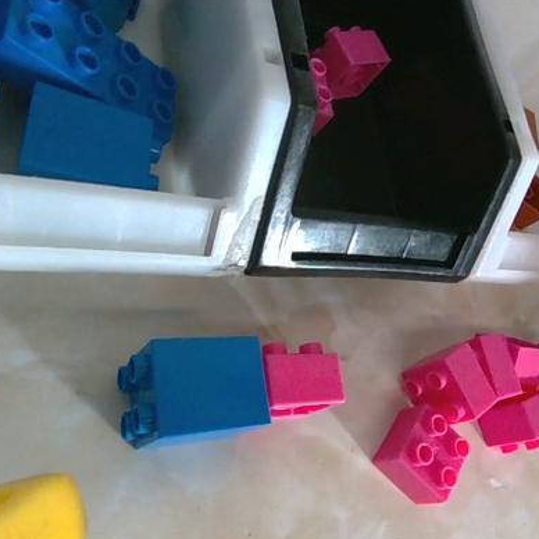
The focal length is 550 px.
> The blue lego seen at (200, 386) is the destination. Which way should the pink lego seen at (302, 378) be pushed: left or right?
left
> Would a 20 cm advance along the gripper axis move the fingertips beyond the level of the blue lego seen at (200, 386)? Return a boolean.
true
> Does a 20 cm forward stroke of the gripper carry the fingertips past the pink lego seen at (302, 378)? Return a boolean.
true
